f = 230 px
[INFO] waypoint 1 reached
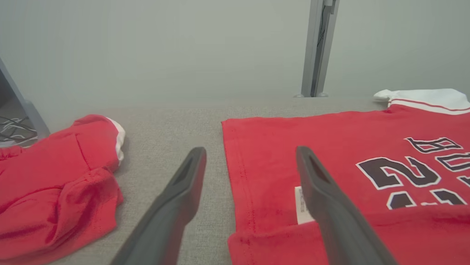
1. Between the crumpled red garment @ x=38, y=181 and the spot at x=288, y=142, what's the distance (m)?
0.263 m
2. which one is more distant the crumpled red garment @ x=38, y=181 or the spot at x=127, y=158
the spot at x=127, y=158
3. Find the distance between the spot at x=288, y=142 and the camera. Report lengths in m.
0.285 m
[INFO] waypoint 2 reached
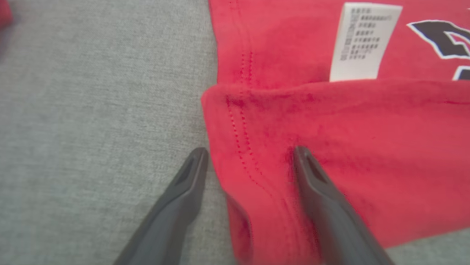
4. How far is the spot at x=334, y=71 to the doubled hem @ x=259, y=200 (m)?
0.065 m
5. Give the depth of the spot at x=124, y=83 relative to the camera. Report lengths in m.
0.110 m
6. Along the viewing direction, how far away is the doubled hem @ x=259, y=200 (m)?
0.081 m
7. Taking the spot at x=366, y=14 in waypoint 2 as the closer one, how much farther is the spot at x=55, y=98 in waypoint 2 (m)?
0.024 m
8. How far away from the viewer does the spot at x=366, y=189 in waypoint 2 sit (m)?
0.087 m
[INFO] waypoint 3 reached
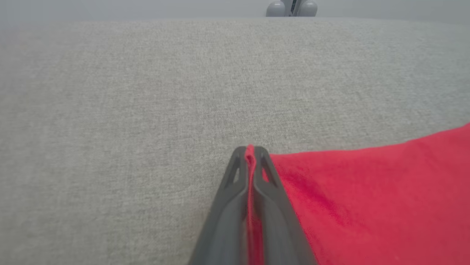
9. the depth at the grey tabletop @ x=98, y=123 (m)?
0.136 m
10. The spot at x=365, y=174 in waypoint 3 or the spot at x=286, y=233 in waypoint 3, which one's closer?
the spot at x=286, y=233 in waypoint 3
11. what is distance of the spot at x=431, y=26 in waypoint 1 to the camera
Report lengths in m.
0.553 m
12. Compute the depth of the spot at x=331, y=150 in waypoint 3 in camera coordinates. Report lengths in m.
0.128 m
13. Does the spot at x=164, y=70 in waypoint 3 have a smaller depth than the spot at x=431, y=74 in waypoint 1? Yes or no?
yes
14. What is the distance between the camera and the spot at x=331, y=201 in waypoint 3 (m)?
0.108 m
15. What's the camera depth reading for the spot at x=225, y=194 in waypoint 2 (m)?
0.091 m
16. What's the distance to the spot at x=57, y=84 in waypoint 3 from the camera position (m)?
0.154 m
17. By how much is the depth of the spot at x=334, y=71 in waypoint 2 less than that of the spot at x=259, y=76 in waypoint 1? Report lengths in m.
0.593 m
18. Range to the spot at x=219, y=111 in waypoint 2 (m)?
0.096 m
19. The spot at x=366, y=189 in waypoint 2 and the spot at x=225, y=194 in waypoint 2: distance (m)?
0.056 m
